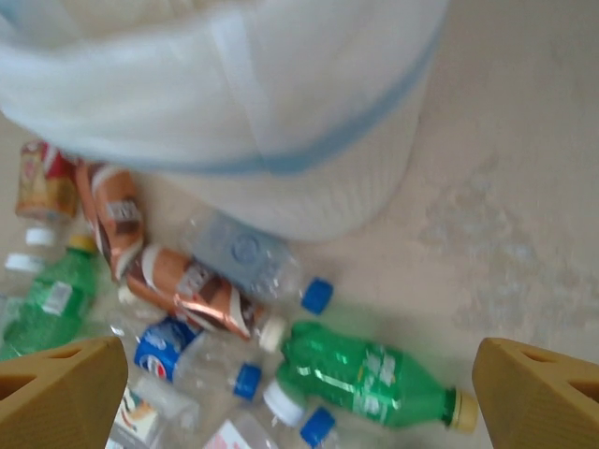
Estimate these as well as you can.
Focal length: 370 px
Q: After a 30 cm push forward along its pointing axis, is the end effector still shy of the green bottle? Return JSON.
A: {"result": false}
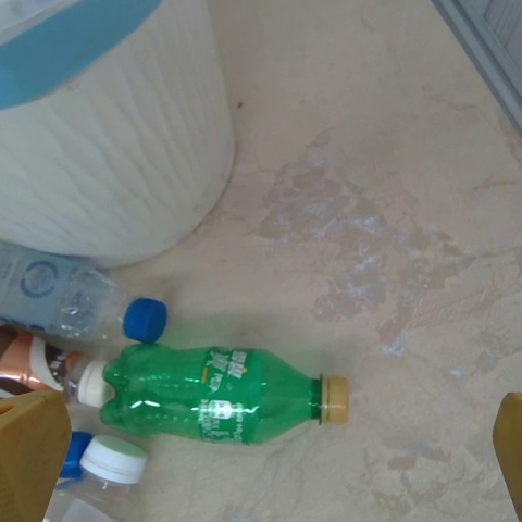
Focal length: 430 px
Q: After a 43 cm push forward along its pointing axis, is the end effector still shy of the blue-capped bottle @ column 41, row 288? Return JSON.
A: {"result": false}
